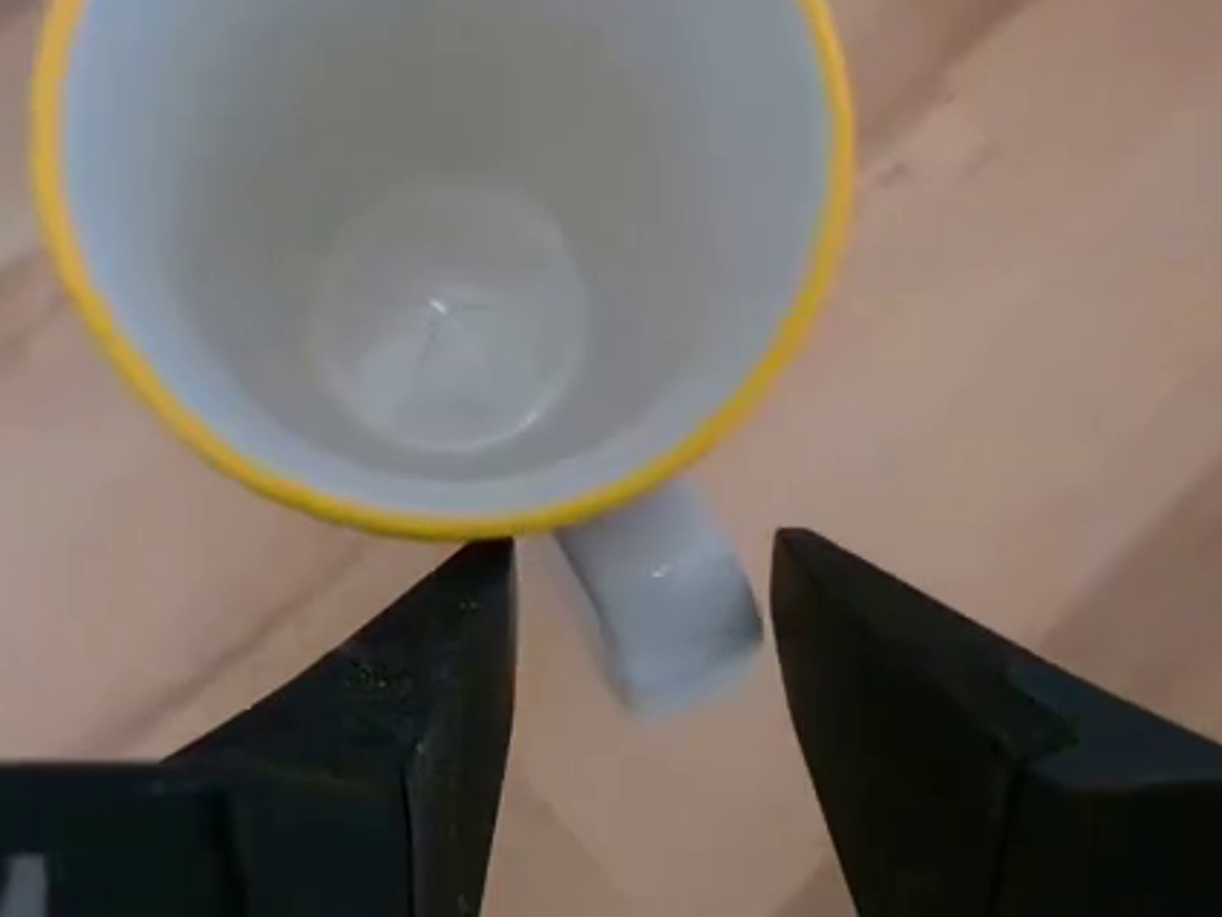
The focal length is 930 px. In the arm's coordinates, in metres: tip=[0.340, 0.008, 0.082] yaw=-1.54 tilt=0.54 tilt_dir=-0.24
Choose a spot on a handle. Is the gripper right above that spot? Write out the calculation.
Handle: at (672, 632)
Where the gripper would land: (659, 558)
Offset right in the picture ≈ 0.000 m
Offset up in the picture ≈ -0.008 m
Picture right, in the arm's axes = (cos(yaw), sin(yaw)) = (cos(-1.54), sin(-1.54)) = (0.031, -1.000)
Picture up, in the arm's axes = (-sin(yaw), cos(yaw)) = (1.000, 0.031)
Move = offset right × picture right + offset up × picture up = 0.000 × (0.031, -1.000) + (-0.008) × (1.000, 0.031) = (-0.008, 0.000) m
Goal = tip + move = (0.340, 0.008) + (-0.008, 0.000) = (0.332, 0.008) m
Length of the move = √((-0.008)² + 0.000²) = 0.008 m
Lined up (within 0.02 m)? 0.008 < 0.02, so yes
